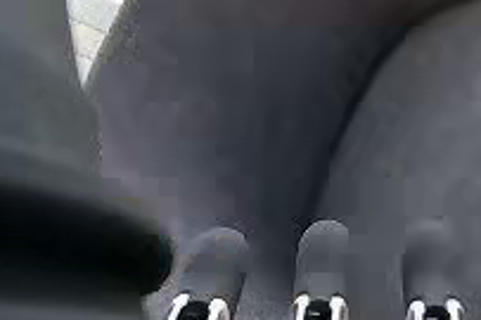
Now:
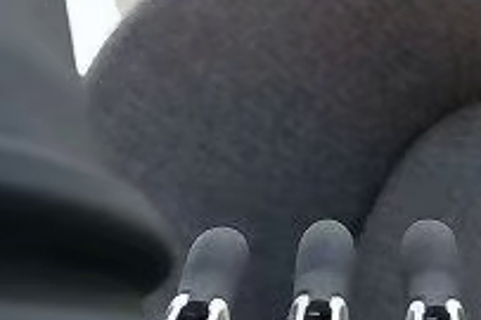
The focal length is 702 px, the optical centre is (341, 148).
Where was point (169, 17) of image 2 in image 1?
out of view
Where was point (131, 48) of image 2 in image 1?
out of view
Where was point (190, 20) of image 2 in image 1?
out of view
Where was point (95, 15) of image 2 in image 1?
out of view
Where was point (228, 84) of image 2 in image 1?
out of view
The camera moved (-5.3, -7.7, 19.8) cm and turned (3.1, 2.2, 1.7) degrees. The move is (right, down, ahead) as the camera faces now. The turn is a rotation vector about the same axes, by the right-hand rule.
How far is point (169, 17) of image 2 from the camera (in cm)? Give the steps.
In image 1: out of view, so can't triangulate
Depth by eye ≈ 77.0 cm
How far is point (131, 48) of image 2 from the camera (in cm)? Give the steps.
In image 1: out of view, so can't triangulate
Depth by eye ≈ 77.7 cm
